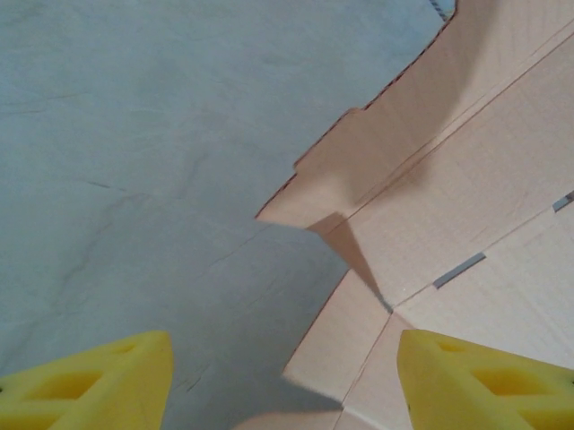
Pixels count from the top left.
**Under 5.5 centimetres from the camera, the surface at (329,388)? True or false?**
false

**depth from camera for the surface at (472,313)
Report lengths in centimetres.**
13 centimetres

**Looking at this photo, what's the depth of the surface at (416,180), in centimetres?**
10 centimetres

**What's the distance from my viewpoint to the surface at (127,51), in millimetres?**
234 millimetres

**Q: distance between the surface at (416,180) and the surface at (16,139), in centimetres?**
19 centimetres

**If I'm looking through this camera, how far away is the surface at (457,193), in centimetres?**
11 centimetres

